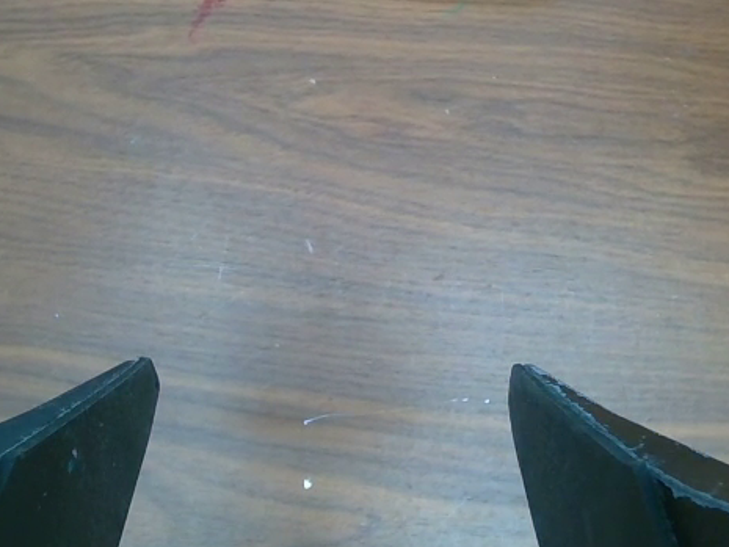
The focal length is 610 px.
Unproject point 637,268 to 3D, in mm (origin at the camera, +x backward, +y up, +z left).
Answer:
(-283, 2, -127)

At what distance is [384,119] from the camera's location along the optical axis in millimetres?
287

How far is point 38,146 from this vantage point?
0.905 feet

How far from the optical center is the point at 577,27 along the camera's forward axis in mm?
301

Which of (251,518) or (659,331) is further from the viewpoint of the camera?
(659,331)

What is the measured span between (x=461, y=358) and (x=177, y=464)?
5.14 inches

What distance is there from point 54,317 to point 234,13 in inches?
6.42

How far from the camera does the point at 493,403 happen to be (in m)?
0.269

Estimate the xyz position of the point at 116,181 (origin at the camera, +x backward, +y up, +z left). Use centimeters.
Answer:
(-27.5, 4.2, 11.2)

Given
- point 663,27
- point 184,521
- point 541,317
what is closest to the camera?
point 184,521

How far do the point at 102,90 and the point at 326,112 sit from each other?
0.342ft

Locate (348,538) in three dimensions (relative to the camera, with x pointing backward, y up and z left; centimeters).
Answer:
(-25.7, -11.2, 0.7)

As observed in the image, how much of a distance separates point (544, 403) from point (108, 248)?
0.701 feet

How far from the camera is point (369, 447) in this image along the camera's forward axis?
0.263 m

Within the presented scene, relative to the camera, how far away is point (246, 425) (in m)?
0.262

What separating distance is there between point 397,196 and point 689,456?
0.204 meters

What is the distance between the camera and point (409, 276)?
10.86 inches

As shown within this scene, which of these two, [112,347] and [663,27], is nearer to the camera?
[112,347]

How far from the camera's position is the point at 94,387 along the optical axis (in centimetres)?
12.0

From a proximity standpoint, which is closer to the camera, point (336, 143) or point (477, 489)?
point (477, 489)

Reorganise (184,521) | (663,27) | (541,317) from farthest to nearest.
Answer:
(663,27) → (541,317) → (184,521)

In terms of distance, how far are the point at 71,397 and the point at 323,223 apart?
0.572 ft

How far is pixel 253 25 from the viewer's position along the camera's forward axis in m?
0.291
